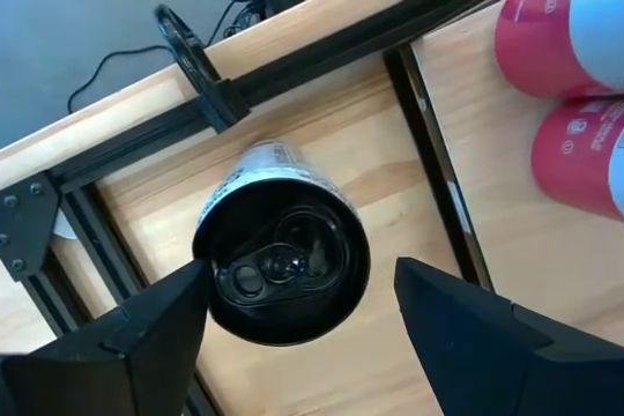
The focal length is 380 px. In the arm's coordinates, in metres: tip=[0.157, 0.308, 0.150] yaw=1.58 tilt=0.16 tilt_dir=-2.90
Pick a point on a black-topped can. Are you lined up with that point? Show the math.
Black-topped can: at (281, 237)
Spot straight below the gripper: (306, 275)
Offset right in the picture ~ -0.007 m
Offset up in the picture ~ 0.011 m
Picture right, in the arm's axes = (cos(yaw), sin(yaw)) = (cos(1.58), sin(1.58)) = (-0.009, 1.000)
Picture up, in the arm's axes = (-sin(yaw), cos(yaw)) = (-1.000, -0.009)
Move = offset right * picture right + offset up * picture up = -0.007 * (-0.009, 1.000) + 0.011 * (-1.000, -0.009) = (-0.011, -0.007) m
Target = tip + move = (0.157, 0.308) + (-0.011, -0.007) = (0.146, 0.301) m
Distance to move = sqrt((-0.011)**2 + (-0.007)**2) = 0.013 m
Lined up (within 0.02 m)? 0.013 < 0.02, so yes
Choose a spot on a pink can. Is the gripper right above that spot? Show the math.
Pink can: at (565, 39)
Spot straight below the gripper: (306, 275)
Offset right in the picture ~ 0.110 m
Offset up in the picture ~ 0.079 m
Picture right, in the arm's axes = (cos(yaw), sin(yaw)) = (cos(1.58), sin(1.58)) = (-0.009, 1.000)
Picture up, in the arm's axes = (-sin(yaw), cos(yaw)) = (-1.000, -0.009)
Move = offset right * picture right + offset up * picture up = 0.110 * (-0.009, 1.000) + 0.079 * (-1.000, -0.009) = (-0.080, 0.109) m
Target = tip + move = (0.157, 0.308) + (-0.080, 0.109) = (0.077, 0.417) m
Distance to move = sqrt((-0.080)**2 + 0.109**2) = 0.135 m
Lined up (within 0.02 m)? 0.135 >= 0.02, so no
